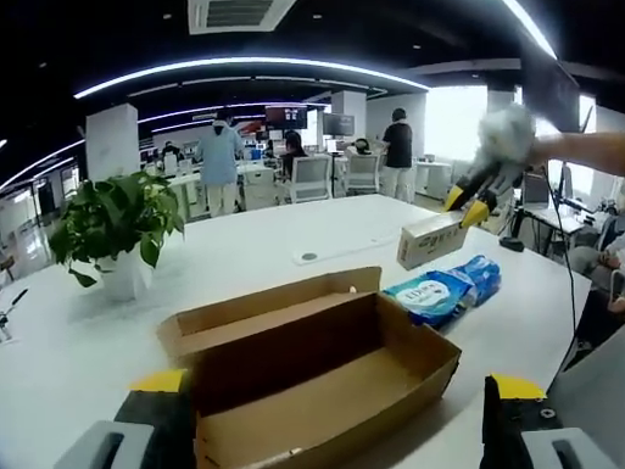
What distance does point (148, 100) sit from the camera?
14.365 ft

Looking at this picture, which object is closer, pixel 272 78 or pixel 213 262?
pixel 213 262

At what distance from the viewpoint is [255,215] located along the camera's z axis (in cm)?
108.3

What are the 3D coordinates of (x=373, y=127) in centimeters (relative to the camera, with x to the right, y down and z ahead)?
(149.9, -280.4, 611.9)

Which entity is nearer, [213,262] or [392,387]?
[392,387]

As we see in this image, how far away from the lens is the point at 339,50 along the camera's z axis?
3507 millimetres

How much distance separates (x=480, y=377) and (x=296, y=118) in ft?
11.351

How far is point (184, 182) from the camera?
289.4 centimetres

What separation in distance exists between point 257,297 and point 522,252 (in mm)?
822

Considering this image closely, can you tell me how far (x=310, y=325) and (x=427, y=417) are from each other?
0.190 metres

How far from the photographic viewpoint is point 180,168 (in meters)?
4.714

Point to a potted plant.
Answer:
(110, 227)

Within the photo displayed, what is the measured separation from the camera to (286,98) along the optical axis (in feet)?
20.132

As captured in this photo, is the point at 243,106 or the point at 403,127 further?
the point at 243,106

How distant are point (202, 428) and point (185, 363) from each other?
3.45 inches

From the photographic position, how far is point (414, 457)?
0.180 m

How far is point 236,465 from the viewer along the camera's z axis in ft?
0.596

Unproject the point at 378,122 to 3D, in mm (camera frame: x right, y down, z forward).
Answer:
(1595, -2894, 5974)
